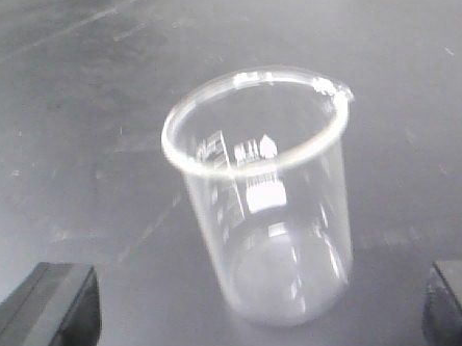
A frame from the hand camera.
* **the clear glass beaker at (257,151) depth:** 21.1cm
